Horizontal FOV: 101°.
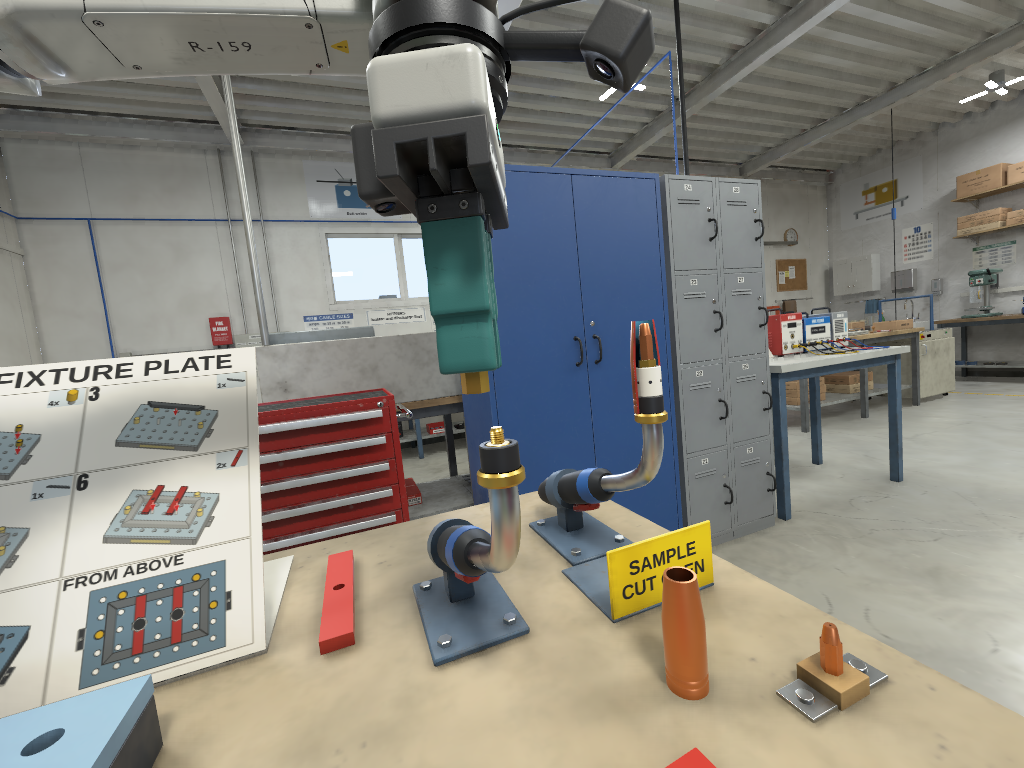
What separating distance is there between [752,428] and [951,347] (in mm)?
4793

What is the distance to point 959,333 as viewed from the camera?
6.219 metres

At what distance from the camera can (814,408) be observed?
3.100 metres

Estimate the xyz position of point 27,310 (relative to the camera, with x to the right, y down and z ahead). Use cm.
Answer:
(-439.9, -66.7, 383.2)

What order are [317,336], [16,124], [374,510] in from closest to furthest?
1. [374,510]
2. [317,336]
3. [16,124]

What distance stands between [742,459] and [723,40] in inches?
152.73

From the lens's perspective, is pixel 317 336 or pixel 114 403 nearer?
pixel 114 403

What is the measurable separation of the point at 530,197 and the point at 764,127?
19.035 feet

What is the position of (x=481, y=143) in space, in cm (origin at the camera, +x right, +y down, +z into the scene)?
(-1.2, -9.7, 17.0)

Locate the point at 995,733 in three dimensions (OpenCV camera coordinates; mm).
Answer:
(264, 191, 231)

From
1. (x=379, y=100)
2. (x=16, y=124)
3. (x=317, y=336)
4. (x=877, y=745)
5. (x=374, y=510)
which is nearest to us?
(x=379, y=100)

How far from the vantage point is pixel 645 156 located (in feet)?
20.374

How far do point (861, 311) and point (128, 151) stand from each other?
408.99 inches

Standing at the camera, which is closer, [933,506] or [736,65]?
[933,506]

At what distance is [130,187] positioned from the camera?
4.110m

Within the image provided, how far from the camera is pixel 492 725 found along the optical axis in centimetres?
26.7

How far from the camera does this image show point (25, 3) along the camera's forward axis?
7.98 inches

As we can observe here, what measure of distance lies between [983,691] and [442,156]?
6.390 feet

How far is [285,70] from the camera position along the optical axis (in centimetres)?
27.3

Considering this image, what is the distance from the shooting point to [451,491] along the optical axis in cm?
266.6

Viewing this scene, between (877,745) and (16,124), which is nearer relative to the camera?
(877,745)

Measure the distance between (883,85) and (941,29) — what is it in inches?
38.69

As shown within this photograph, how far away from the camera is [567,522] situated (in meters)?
0.511
